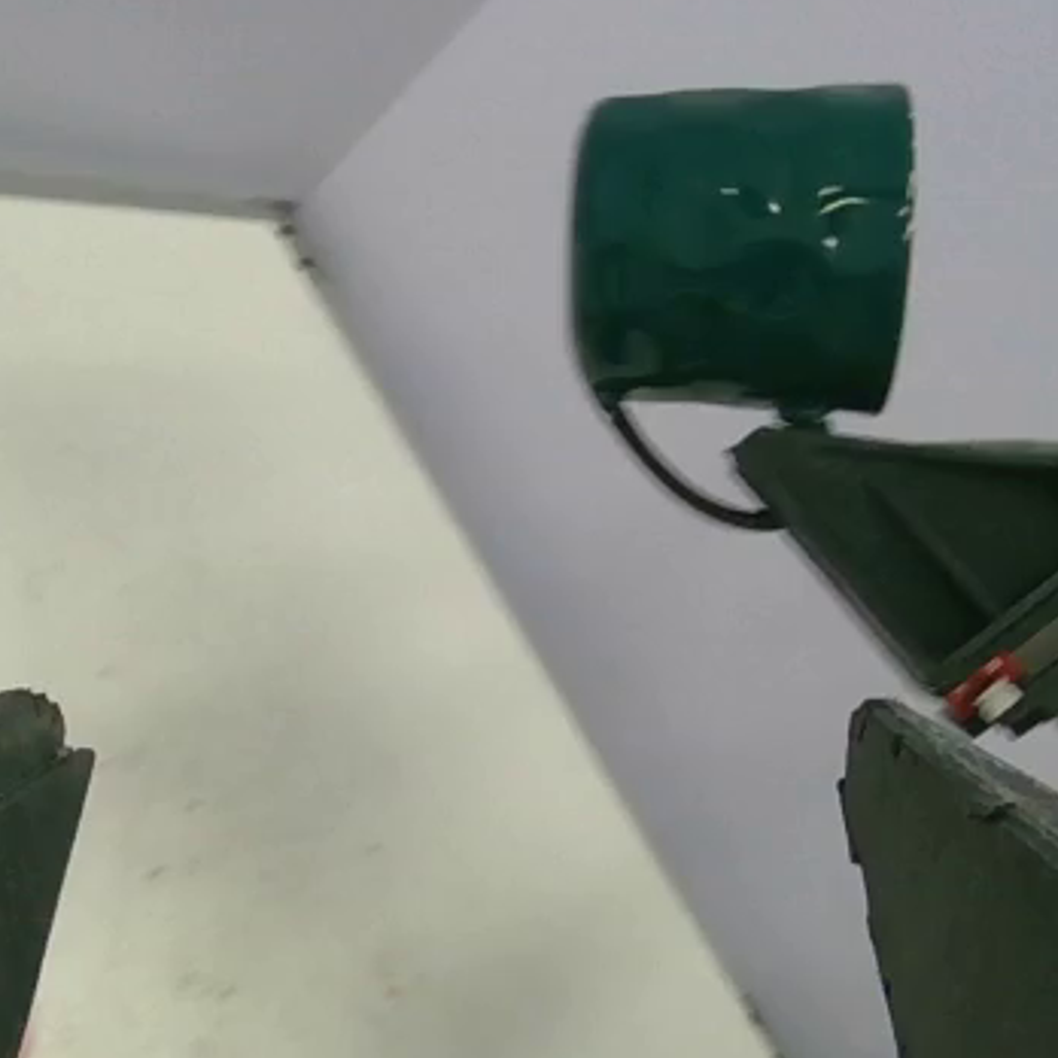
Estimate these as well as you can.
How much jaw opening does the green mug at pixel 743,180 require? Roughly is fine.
Just about 81 mm.
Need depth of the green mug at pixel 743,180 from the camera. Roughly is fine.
I'd estimate 318 mm.
